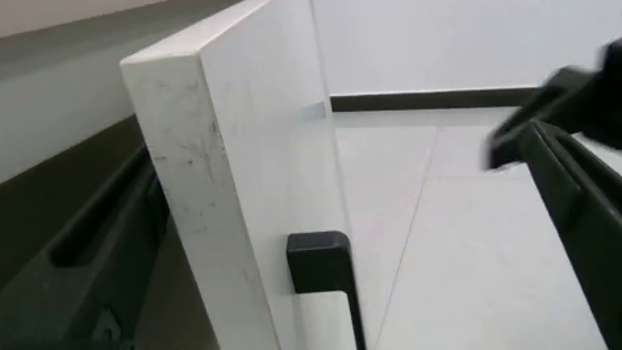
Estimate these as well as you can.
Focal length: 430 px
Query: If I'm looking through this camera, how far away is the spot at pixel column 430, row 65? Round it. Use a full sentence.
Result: From the viewpoint of this photo, the spot at pixel column 430, row 65 is 5 feet away.
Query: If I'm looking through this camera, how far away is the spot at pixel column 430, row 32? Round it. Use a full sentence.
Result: From the viewpoint of this photo, the spot at pixel column 430, row 32 is 5 feet away.
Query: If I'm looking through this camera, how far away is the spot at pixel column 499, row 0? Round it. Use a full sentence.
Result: From the viewpoint of this photo, the spot at pixel column 499, row 0 is 5 feet away.
